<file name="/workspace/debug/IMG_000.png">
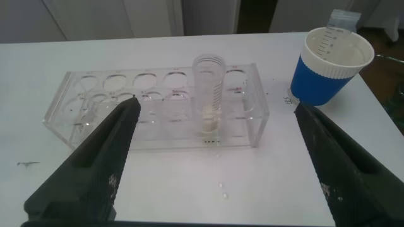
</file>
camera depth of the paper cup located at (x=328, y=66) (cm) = 23.2
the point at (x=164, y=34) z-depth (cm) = 91.2
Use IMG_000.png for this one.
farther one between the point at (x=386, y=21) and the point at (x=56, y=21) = point at (x=386, y=21)
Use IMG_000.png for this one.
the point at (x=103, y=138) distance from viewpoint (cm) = 9.1
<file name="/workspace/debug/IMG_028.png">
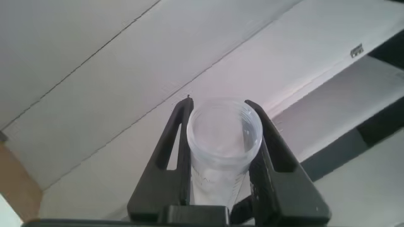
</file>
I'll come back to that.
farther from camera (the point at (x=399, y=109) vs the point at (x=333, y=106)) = point at (x=399, y=109)
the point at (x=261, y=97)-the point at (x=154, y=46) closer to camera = point at (x=261, y=97)
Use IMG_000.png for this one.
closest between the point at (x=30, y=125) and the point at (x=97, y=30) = point at (x=30, y=125)
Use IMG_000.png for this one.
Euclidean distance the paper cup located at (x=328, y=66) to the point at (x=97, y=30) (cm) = 123.8
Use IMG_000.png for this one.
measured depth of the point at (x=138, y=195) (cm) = 23.3
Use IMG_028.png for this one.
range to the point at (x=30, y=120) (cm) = 106.7
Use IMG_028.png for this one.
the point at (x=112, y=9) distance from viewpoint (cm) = 95.4
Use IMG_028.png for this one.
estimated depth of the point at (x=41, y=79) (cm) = 102.4
